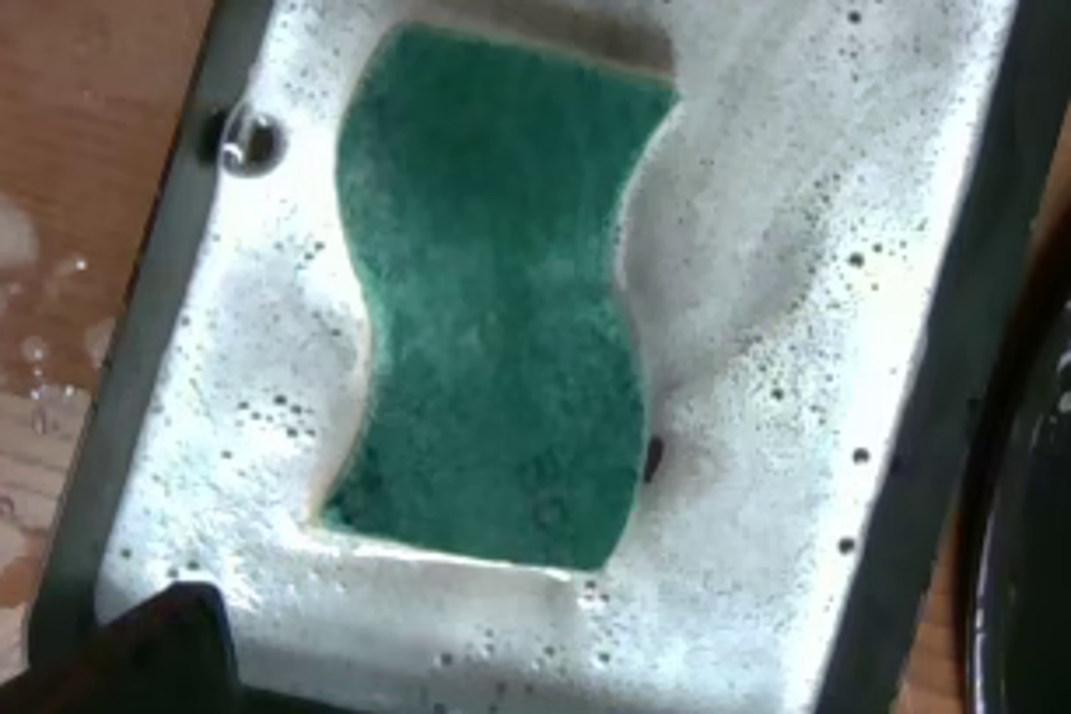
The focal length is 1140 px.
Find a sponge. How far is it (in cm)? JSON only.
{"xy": [498, 299], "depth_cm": 25.1}
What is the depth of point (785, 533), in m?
0.29
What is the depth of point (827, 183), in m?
0.29
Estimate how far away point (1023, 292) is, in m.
0.31
